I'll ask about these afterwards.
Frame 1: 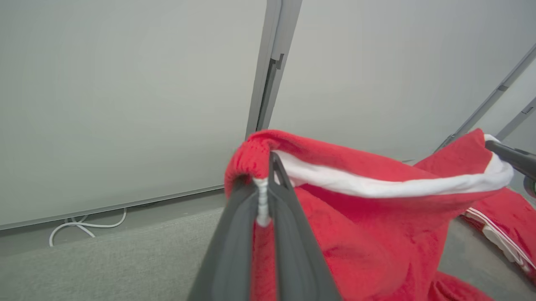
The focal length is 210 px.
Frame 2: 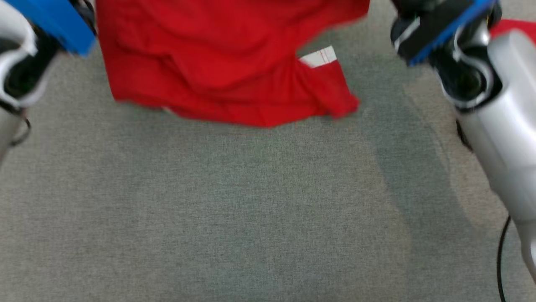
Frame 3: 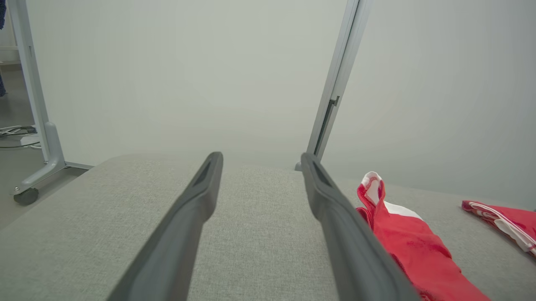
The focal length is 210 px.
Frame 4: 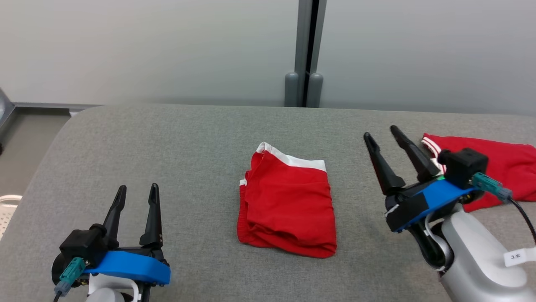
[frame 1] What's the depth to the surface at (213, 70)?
roughly 43.7cm
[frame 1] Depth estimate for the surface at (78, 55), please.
roughly 34.6cm
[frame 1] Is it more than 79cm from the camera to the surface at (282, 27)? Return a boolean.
false
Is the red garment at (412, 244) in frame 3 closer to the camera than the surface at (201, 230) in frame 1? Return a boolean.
true
